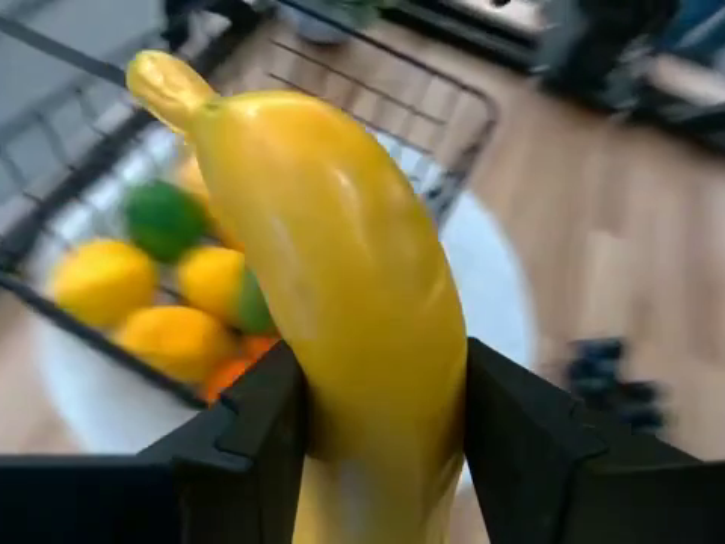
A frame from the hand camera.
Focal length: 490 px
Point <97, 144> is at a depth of 15.9 inches.
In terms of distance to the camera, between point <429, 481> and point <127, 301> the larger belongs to point <127, 301>.
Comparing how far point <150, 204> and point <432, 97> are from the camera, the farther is point <432, 97>.
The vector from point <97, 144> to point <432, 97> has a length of 13.7 inches.
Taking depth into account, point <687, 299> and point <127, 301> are 18.9 inches apart.
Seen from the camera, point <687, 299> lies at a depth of 18.3 inches.
